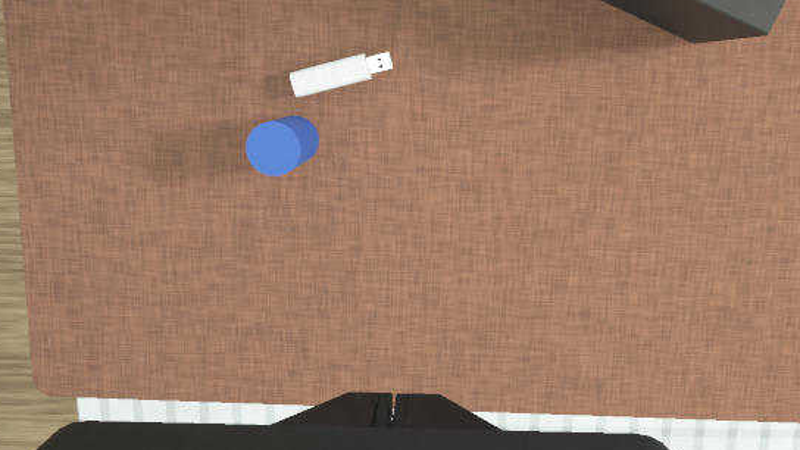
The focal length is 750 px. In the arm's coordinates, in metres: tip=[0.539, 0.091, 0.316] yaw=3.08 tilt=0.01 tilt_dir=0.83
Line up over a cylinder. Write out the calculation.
Cylinder: pixel (281, 144)
Where the gripper would land: (432, 193)
Gap right in the image ≈ -0.069 m
Gap up in the image ≈ 0.028 m
Image right, in the arm's axes = (cos(yaw), sin(yaw)) = (cos(3.08), sin(3.08)) = (-0.998, 0.062)
Image up, in the arm's axes = (-sin(yaw), cos(yaw)) = (-0.062, -0.998)
Move = gap right * image right + gap up * image up = -0.069 * (-0.998, 0.062) + 0.028 * (-0.062, -0.998) = (0.067, -0.032) m
Target = tip + move = (0.539, 0.091) + (0.067, -0.032) = (0.606, 0.059) m
Distance to move = sqrt(0.067^2 + (-0.032)^2) = 0.074 m
Lined up to begin with (within 0.02 m)? 0.074 >= 0.02, so no
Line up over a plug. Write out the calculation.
Plug: pixel (338, 72)
Where the gripper would land: (432, 193)
Gap right in the image ≈ -0.048 m
Gap up in the image ≈ 0.060 m
Image right, in the arm's axes = (cos(yaw), sin(yaw)) = (cos(3.08), sin(3.08)) = (-0.998, 0.062)
Image up, in the arm's axes = (-sin(yaw), cos(yaw)) = (-0.062, -0.998)
Move = gap right * image right + gap up * image up = -0.048 * (-0.998, 0.062) + 0.060 * (-0.062, -0.998) = (0.044, -0.063) m
Target = tip + move = (0.539, 0.091) + (0.044, -0.063) = (0.583, 0.028) m
Distance to move = sqrt(0.044^2 + (-0.063)^2) = 0.077 m
Lined up to begin with (within 0.02 m)? 0.077 >= 0.02, so no
